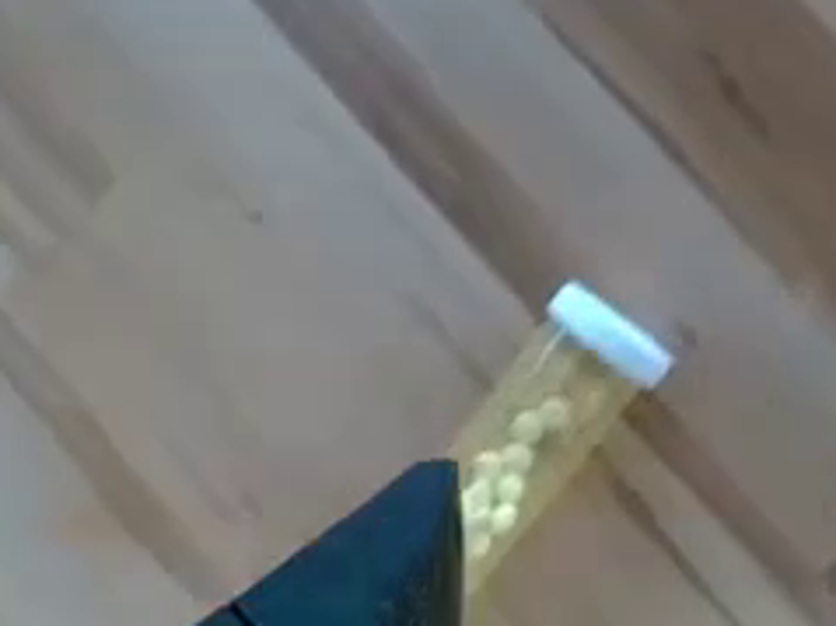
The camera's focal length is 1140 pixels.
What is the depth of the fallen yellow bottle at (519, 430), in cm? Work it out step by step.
Real span ≈ 2.4 cm
Edges: (483, 399), (571, 474)
Span in pixels = √((571 − 483)² + (474 − 399)²) = 116 px
Distance from the camera = focal length × real span / span in pixels = 1140 × 2.4 / 116 = 23.6 cm
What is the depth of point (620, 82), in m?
0.242
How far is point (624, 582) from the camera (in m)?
0.239
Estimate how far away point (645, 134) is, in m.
0.241
